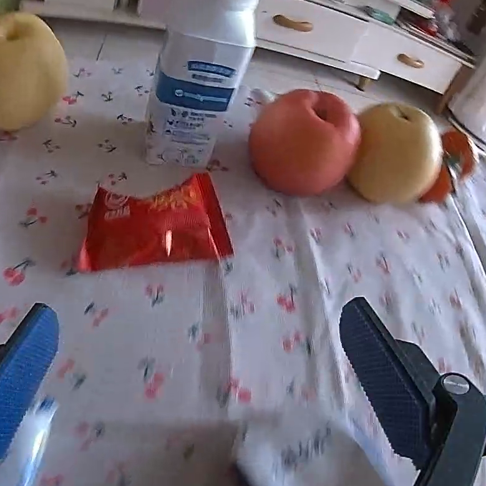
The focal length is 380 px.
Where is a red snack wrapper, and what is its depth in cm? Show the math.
Position in the image: (178, 223)
Edge pixels: (87, 227), (222, 215)
Span in pixels = sqrt((222 - 87)^2 + (227 - 215)^2) = 136 px
Real span: about 7.4 cm
Depth = focal length * real span / span in pixels = 380 * 7.4 / 136 = 20.7 cm
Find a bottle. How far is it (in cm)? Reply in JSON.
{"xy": [209, 45], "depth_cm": 19.2}
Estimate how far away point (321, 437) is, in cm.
13.9
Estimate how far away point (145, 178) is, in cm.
24.7
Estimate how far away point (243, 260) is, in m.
0.223
